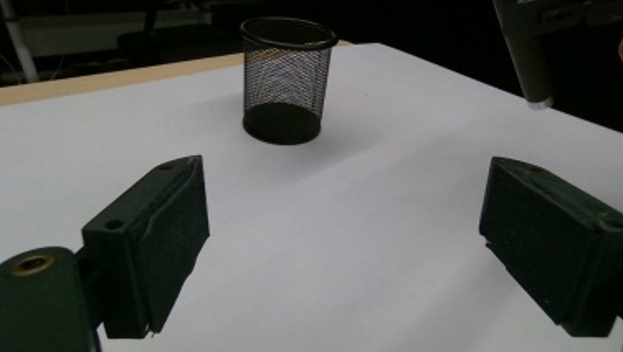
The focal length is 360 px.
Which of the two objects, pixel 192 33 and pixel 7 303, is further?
pixel 192 33

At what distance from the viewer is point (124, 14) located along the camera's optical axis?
4.928ft

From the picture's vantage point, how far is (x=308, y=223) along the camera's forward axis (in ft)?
0.89

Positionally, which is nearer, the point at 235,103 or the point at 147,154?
the point at 147,154

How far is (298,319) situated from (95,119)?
28.7cm

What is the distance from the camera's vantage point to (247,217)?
0.883ft

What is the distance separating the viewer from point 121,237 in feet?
0.22

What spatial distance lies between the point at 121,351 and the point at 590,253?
0.664ft

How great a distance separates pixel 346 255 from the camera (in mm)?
249

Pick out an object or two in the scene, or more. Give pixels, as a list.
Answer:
- mesh cup [288, 78]

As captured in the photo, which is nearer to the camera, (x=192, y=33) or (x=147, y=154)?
(x=147, y=154)

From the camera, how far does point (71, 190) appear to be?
10.68 inches

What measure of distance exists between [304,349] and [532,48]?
227 mm

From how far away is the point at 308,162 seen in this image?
33.7cm

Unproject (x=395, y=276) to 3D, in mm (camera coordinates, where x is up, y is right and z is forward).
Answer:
(-68, 57, 239)

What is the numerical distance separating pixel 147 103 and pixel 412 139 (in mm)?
292

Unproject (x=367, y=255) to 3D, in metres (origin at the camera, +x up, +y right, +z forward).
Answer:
(-0.056, 0.040, 0.251)

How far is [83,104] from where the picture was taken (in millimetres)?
375
